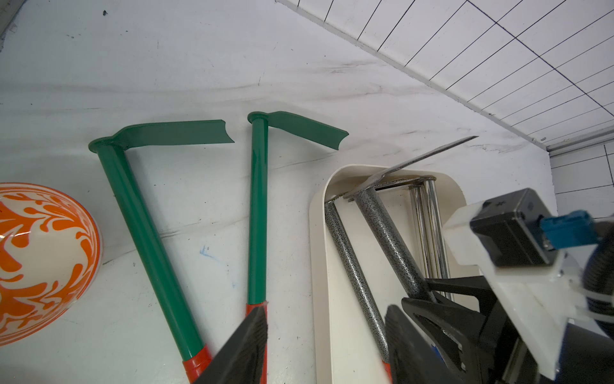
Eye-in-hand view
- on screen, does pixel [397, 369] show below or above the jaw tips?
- below
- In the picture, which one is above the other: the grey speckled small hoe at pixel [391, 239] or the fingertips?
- the grey speckled small hoe at pixel [391, 239]
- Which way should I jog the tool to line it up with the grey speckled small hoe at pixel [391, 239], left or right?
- right
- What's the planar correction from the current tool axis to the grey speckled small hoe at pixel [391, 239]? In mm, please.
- 71 mm to the right, then 42 mm down
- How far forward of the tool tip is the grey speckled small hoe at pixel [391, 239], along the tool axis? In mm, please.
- 103 mm
